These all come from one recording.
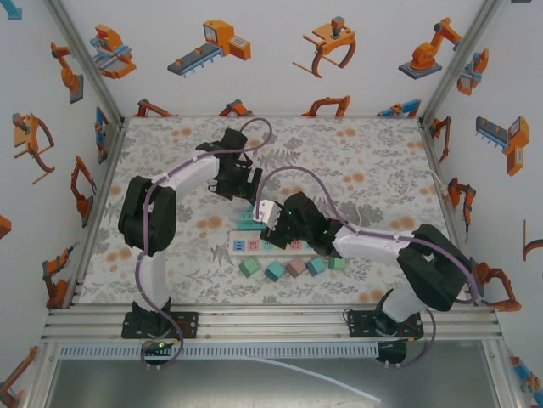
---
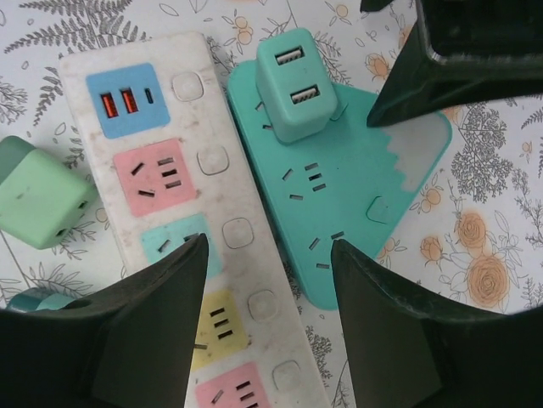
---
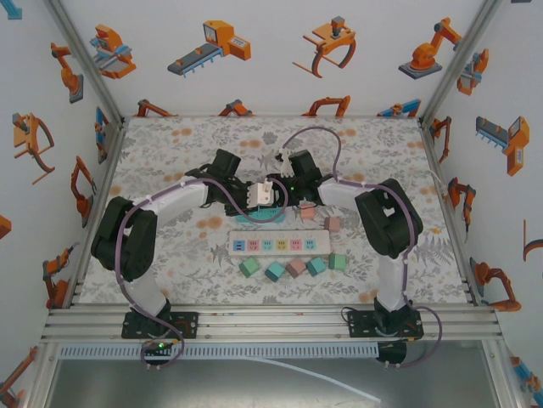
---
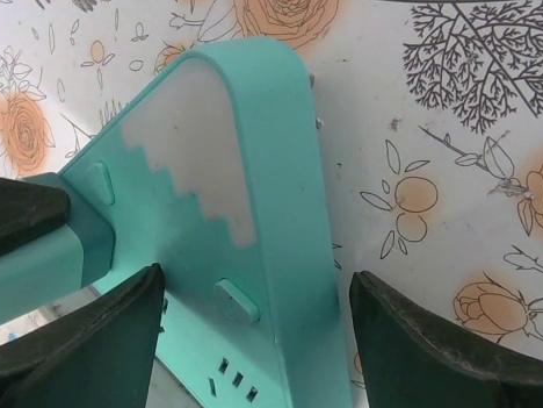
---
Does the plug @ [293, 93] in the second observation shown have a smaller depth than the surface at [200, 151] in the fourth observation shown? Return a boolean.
false
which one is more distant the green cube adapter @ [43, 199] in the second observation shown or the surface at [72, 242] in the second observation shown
the surface at [72, 242] in the second observation shown
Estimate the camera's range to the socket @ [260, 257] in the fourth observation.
around 11.8 centimeters
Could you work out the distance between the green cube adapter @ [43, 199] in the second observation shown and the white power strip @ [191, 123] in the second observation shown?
around 8.2 centimeters
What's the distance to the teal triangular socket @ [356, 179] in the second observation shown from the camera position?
around 19.1 centimeters
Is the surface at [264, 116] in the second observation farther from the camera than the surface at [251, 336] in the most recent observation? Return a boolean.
true
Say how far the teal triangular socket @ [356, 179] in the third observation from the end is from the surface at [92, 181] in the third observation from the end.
around 15.3 centimeters
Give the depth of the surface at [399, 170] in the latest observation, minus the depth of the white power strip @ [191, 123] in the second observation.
-3.9 centimeters
